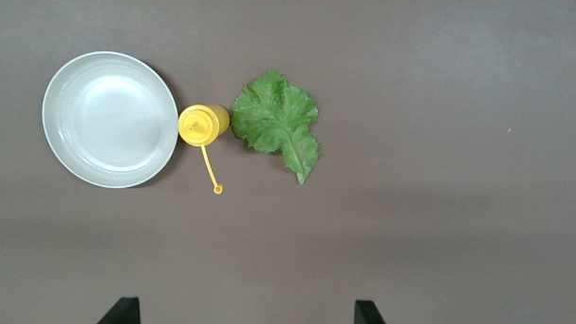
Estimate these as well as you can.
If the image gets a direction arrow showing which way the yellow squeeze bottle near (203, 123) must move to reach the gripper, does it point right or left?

right

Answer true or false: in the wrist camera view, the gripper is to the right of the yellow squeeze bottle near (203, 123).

true

